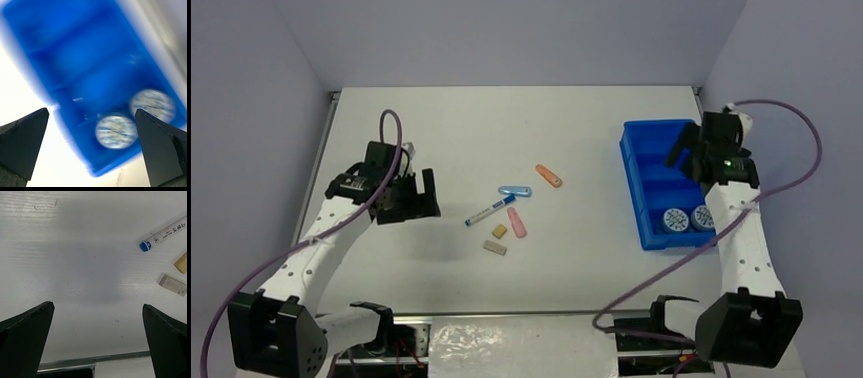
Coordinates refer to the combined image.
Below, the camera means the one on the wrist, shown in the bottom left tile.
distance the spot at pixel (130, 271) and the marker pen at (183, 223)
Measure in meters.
Straight line: 0.104 meters.
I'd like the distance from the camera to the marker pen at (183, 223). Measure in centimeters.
Roughly 23.6 centimeters from the viewpoint.
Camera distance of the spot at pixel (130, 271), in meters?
About 0.266 meters from the camera.
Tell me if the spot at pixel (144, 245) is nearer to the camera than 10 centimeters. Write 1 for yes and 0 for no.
0
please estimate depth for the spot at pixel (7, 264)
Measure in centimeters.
It's 23.5 centimeters away.
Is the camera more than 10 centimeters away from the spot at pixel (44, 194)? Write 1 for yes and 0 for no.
1
